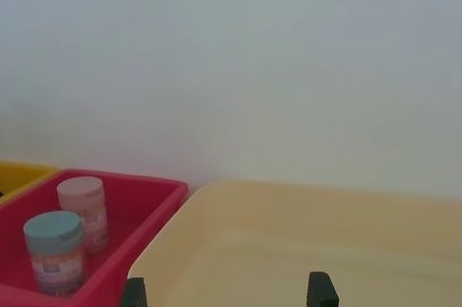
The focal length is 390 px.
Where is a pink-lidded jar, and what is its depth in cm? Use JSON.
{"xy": [82, 193], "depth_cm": 41.6}
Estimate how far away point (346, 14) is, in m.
0.367
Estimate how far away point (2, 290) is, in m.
0.288
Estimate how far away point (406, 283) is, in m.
0.402
